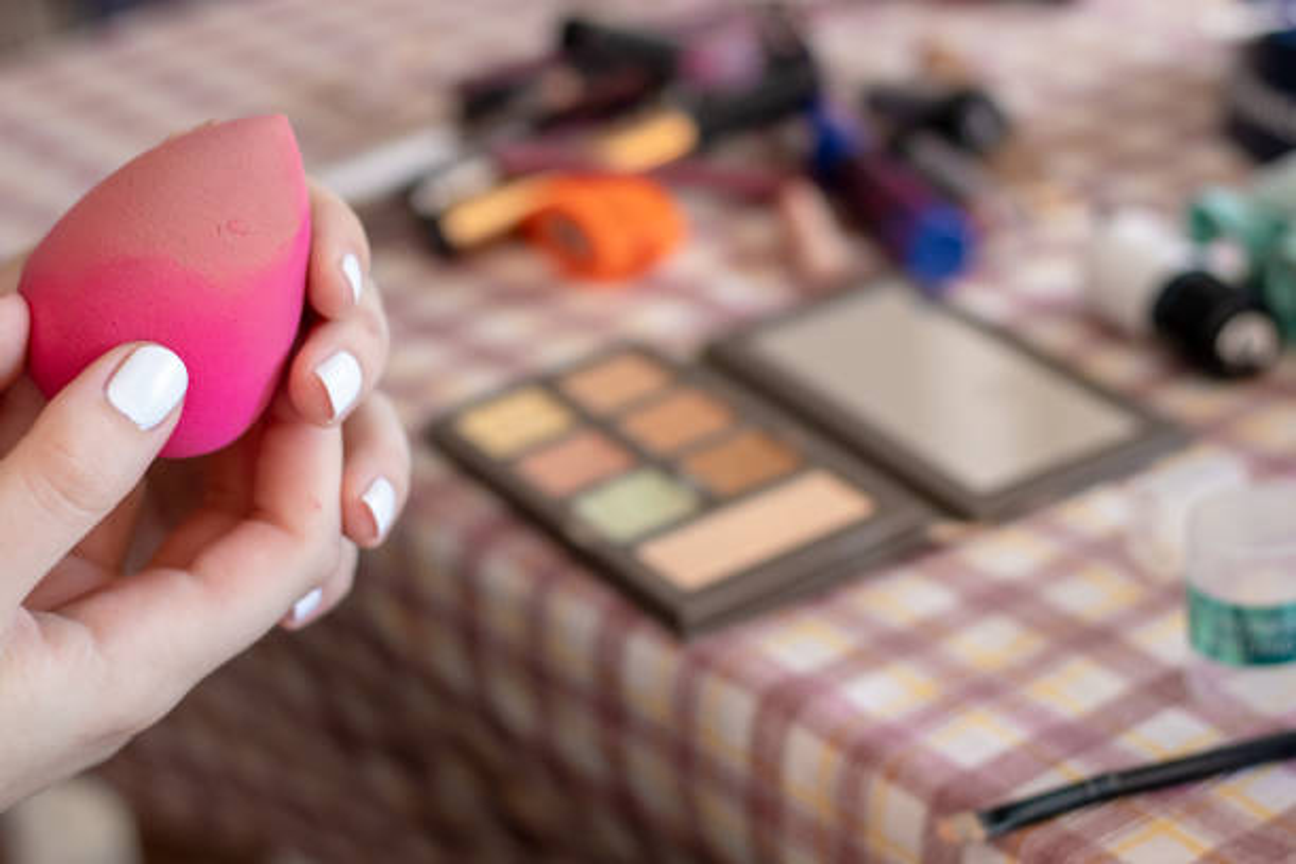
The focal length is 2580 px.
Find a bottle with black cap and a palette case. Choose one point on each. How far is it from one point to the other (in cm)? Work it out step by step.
Bottle with black cap: at (1176, 297), depth: about 65.8 cm
Palette case: at (744, 585), depth: about 59.0 cm
Offset in the image plane: about 13.2 cm
Depth offset = 65.8 - 59.0 = 6.8 cm
Total distance = sqrt(offset in the image plane^2 + depth offset^2) = sqrt(13.2^2 + 6.8^2) = 14.8 cm
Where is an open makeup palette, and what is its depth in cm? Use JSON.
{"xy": [795, 447], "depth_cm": 63.5}
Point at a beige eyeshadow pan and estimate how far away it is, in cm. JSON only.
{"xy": [757, 530], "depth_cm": 60.9}
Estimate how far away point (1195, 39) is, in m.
0.843
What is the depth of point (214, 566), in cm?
53.1
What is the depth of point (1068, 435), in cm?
63.6
